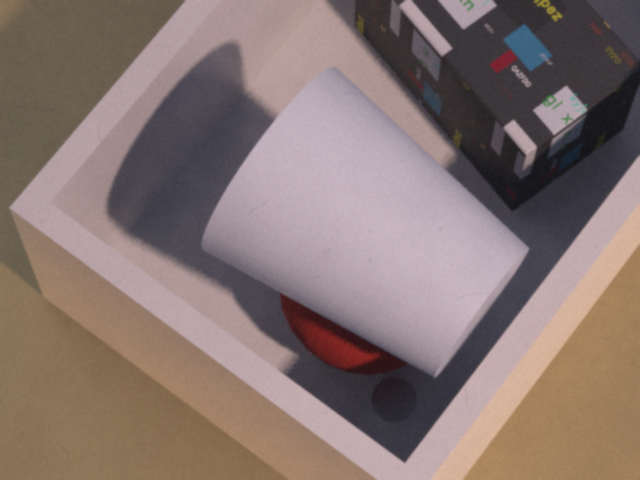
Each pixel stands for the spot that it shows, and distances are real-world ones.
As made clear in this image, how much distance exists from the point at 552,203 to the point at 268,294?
0.136 meters

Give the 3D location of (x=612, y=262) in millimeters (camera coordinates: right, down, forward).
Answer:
(125, 10, 963)

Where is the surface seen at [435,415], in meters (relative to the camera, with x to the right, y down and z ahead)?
(0.051, 0.078, 0.993)

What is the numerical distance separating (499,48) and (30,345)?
0.811 feet

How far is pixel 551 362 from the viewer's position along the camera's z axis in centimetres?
100.4

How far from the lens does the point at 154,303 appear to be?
34.94 inches

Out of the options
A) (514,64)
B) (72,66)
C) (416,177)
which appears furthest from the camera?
(72,66)

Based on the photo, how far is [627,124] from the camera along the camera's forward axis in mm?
1038

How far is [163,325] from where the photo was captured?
2.923 ft

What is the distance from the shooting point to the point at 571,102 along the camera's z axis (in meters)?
0.961

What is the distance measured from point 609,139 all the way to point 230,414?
8.85 inches

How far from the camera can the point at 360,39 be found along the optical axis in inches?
41.39

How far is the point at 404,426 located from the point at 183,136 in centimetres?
16.2

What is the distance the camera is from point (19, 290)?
1.015m

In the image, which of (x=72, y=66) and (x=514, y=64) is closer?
(x=514, y=64)

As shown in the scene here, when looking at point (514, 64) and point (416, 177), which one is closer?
point (416, 177)

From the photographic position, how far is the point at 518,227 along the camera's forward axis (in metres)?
1.022

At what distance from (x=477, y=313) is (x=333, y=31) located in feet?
0.761

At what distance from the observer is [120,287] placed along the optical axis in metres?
0.889

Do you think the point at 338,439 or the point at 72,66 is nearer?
the point at 338,439

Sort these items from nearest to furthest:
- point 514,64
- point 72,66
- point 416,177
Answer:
point 416,177
point 514,64
point 72,66

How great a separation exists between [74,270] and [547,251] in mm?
227

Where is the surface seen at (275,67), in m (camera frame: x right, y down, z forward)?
(-0.021, -0.080, 1.047)
